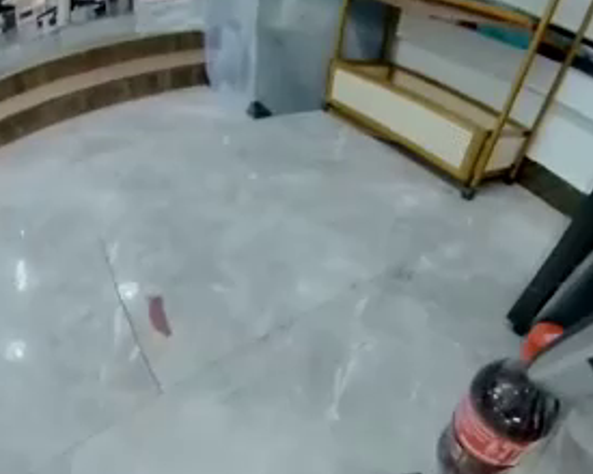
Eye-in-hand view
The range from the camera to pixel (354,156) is 978 mm.
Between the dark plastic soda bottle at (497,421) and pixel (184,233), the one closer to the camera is the dark plastic soda bottle at (497,421).
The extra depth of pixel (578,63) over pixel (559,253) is 430 mm.
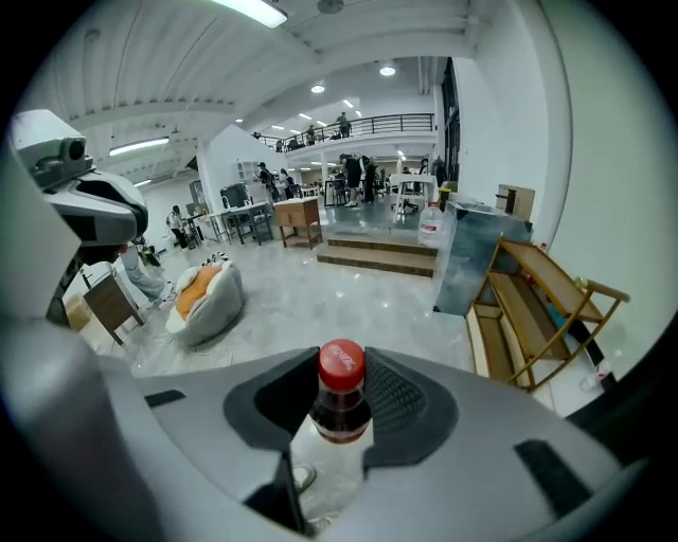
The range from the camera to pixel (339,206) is 4407 mm.
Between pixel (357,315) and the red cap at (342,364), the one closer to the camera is the red cap at (342,364).
